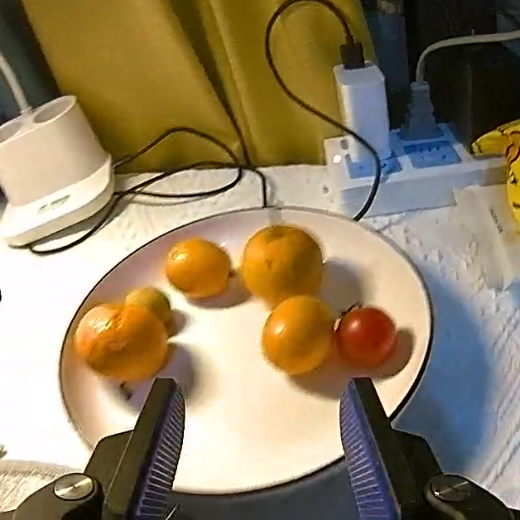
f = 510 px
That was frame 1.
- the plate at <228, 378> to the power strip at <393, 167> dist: 0.175 meters.
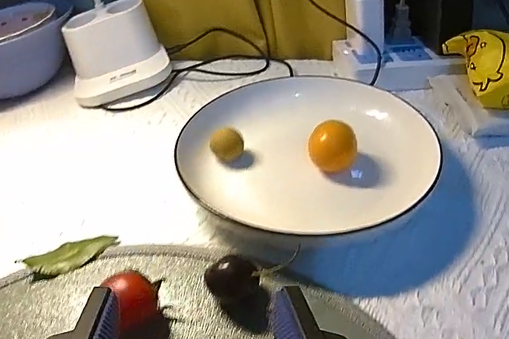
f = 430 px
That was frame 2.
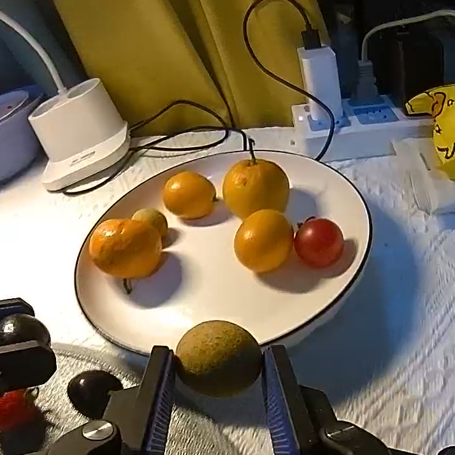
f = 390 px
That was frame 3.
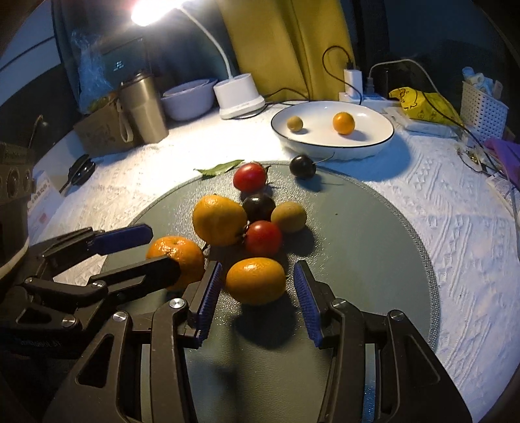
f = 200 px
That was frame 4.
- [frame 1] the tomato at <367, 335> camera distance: 0.218 meters.
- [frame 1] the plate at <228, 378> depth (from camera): 0.240 meters.
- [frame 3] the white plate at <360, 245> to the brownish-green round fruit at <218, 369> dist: 0.121 meters.
